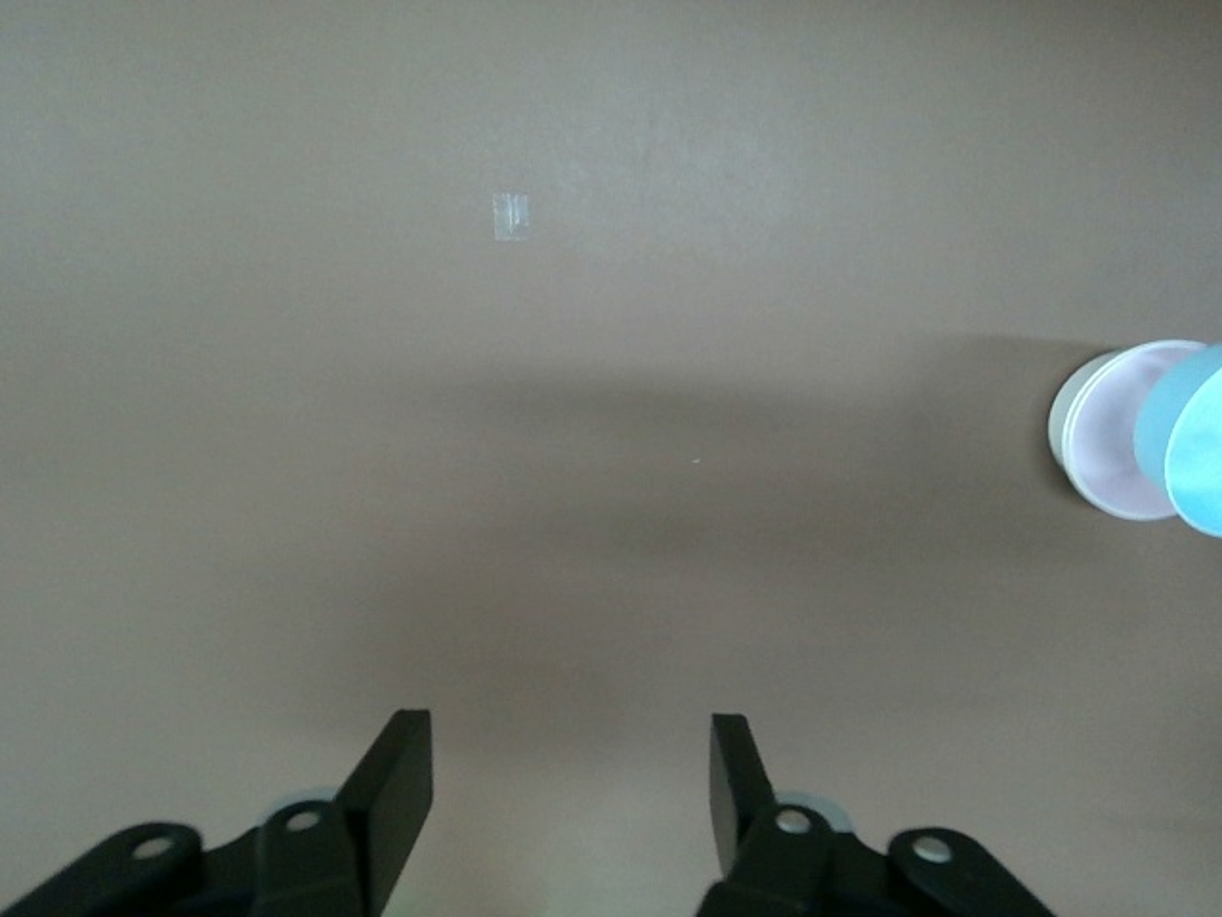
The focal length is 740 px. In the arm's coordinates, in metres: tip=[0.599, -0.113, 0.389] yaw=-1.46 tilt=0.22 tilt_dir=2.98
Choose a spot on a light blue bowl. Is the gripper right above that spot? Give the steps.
Light blue bowl: pixel (1173, 421)
Going straight down, the gripper lands at: (633, 394)
Offset right in the image ≈ 0.315 m
Offset up in the image ≈ 0.003 m
Image right, in the arm's axes = (cos(yaw), sin(yaw)) = (cos(-1.46), sin(-1.46)) = (0.111, -0.994)
Image up, in the arm's axes = (-sin(yaw), cos(yaw)) = (0.994, 0.111)
Move = offset right · image right + offset up · image up = 0.315 · (0.111, -0.994) + 0.003 · (0.994, 0.111) = (0.038, -0.313) m
Target = tip + move = (0.599, -0.113) + (0.038, -0.313) = (0.637, -0.426) m
Length of the move = √(0.038² + (-0.313)²) = 0.315 m
Lined up (within 0.02 m)? 0.315 ≥ 0.02, so no
